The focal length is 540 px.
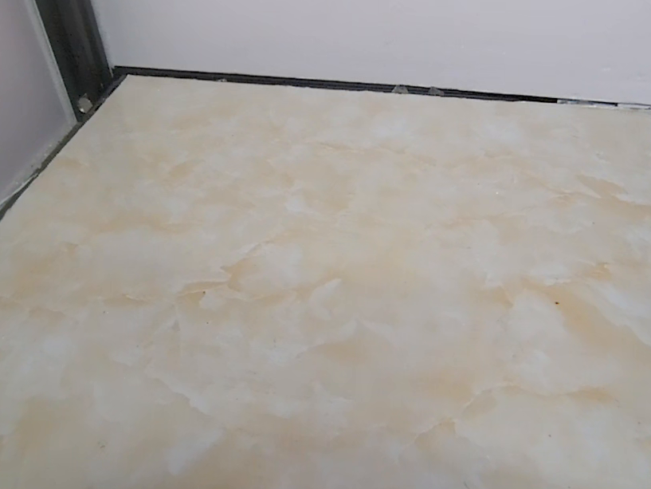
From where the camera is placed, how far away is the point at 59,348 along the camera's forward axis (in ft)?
0.774

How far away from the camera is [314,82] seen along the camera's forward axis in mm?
448

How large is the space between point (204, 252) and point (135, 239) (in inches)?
1.60

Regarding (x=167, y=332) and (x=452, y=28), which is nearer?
(x=167, y=332)

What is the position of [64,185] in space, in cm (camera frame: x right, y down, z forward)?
(-16.1, -3.3, 32.6)

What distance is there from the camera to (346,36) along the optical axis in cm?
43.2

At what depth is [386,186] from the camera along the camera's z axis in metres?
0.324

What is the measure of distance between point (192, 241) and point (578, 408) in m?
0.200

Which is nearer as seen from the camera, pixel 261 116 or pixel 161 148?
pixel 161 148

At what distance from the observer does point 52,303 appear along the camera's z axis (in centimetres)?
25.6

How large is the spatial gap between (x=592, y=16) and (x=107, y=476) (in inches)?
16.29

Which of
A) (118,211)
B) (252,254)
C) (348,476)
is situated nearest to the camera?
(348,476)

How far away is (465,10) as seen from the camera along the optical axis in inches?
16.15

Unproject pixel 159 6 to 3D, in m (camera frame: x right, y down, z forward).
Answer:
(-0.134, -0.176, 0.438)

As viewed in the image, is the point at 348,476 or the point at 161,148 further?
the point at 161,148

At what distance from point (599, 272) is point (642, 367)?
0.056 meters

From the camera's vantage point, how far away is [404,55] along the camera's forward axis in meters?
0.434

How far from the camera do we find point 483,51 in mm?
424

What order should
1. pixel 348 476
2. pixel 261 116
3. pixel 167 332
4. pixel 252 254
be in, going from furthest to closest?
pixel 261 116
pixel 252 254
pixel 167 332
pixel 348 476

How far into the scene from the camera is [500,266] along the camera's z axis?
274 millimetres

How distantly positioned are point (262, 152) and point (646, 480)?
10.33 inches

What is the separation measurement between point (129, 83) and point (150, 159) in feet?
0.351

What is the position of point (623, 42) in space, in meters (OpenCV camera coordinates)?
(0.216, -0.135, 0.407)
